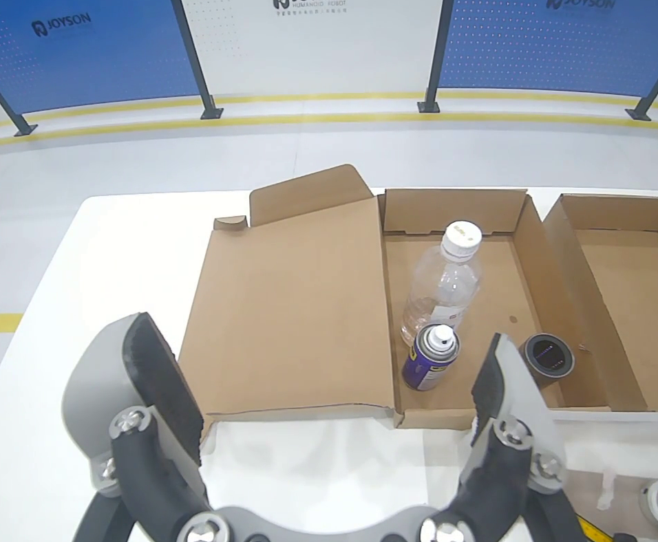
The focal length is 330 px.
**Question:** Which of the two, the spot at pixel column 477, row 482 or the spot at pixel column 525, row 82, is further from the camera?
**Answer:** The spot at pixel column 525, row 82.

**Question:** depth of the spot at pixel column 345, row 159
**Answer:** 80 inches.

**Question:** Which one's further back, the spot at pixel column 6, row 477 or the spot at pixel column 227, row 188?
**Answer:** The spot at pixel column 227, row 188.

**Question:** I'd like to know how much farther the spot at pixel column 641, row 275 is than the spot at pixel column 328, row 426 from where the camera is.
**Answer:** 4 inches.

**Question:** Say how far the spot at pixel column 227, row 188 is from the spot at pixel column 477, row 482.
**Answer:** 79 inches.

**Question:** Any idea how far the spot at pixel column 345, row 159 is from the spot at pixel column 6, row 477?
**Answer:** 78 inches.

